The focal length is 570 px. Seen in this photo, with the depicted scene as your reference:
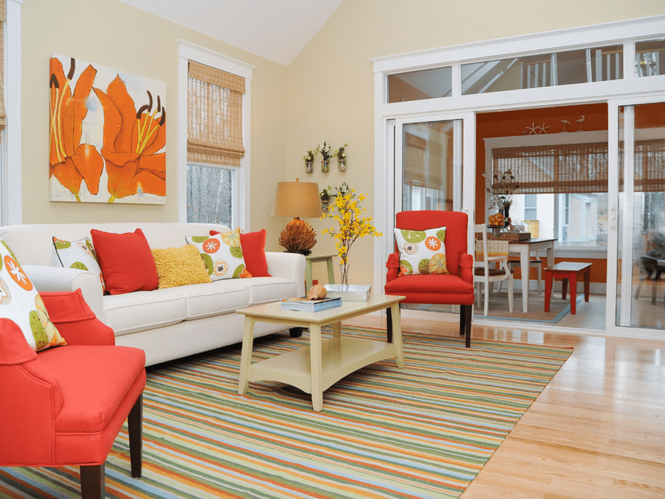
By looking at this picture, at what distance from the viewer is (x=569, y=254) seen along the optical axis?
8.45m

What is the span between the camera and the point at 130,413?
198 centimetres

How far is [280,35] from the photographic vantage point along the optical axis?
18.7 feet

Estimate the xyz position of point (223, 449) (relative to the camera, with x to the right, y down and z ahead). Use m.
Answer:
(-0.44, 0.80, 2.30)

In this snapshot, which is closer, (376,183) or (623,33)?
(623,33)

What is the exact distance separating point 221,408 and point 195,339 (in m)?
0.87

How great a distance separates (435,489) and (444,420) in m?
0.73

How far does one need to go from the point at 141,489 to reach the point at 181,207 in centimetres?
330

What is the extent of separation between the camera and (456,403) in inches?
114

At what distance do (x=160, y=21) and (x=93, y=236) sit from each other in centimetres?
212

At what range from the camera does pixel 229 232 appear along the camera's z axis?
14.8ft

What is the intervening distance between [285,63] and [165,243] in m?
2.81

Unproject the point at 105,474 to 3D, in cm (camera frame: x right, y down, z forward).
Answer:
(-79, 79, 204)

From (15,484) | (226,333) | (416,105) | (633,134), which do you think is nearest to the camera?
(15,484)

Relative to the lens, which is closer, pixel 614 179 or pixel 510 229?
pixel 614 179

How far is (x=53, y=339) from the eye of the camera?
1.91 meters

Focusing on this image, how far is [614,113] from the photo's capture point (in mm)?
4610

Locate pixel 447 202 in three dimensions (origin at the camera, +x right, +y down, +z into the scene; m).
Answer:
(1.08, -0.44, 5.34)

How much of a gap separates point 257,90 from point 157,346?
127 inches

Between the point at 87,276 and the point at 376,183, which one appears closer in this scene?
the point at 87,276

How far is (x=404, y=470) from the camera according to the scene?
2.09m

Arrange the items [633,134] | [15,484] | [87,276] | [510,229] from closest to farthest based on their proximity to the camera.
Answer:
[15,484]
[87,276]
[633,134]
[510,229]

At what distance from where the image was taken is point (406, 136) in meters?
5.56
